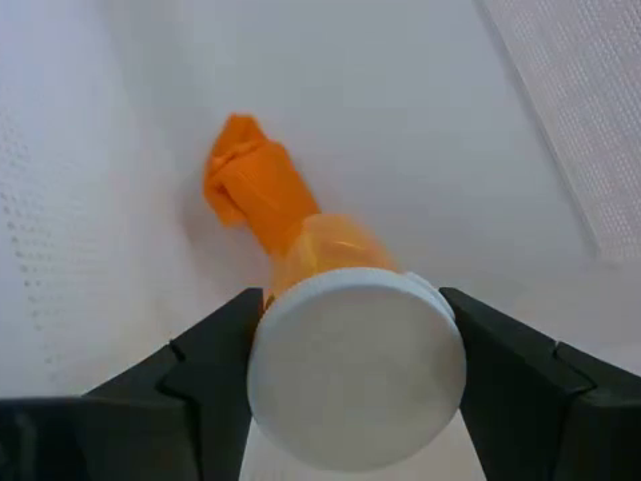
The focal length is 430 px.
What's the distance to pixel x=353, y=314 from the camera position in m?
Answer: That's 0.084 m.
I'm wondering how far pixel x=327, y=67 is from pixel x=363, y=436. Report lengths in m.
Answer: About 0.274 m apart.
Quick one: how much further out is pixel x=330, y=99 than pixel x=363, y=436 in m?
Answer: 0.214 m behind.
